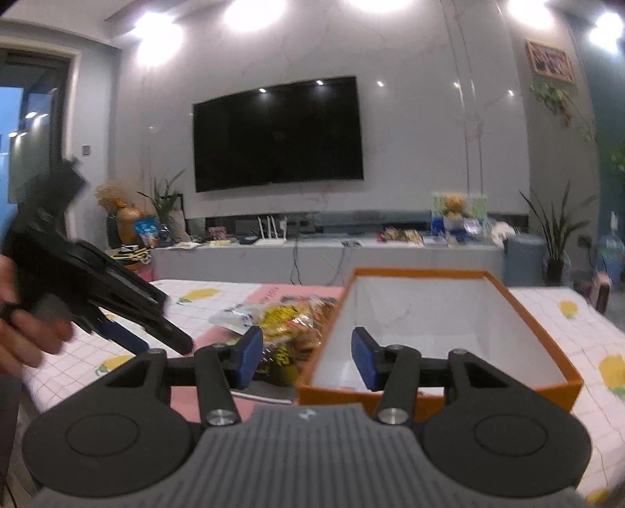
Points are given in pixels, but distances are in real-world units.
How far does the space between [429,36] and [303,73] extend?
3.127 ft

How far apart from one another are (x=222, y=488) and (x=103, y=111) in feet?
10.91

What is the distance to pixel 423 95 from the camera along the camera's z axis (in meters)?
1.59

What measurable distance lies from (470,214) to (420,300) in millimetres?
1587

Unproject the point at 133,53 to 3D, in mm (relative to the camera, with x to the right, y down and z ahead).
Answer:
(-1775, -2129, 1945)

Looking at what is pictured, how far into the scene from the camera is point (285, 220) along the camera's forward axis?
2007 millimetres

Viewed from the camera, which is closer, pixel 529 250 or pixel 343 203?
pixel 529 250

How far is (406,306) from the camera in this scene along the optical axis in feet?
1.46

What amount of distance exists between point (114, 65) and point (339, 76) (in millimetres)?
2441

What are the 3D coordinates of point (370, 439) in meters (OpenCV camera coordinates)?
(0.013, 0.036, 0.052)

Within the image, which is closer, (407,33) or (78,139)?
(407,33)

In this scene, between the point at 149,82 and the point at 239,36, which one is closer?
the point at 239,36

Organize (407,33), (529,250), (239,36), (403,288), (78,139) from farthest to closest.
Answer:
(78,139) > (239,36) > (407,33) > (529,250) > (403,288)

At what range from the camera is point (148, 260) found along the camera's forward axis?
203.6 centimetres

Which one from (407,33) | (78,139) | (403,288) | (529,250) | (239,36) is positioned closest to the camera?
(403,288)

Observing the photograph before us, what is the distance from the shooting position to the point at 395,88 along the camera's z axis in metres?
1.62

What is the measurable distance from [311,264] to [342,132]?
857 mm

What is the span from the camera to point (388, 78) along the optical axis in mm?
1611

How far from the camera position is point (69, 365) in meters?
0.36

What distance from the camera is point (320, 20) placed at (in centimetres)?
157.3

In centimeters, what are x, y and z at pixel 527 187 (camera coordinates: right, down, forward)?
(151.8, -54.2, 157.3)

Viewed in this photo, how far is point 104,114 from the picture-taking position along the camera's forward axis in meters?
2.13

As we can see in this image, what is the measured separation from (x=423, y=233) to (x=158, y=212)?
1985 millimetres
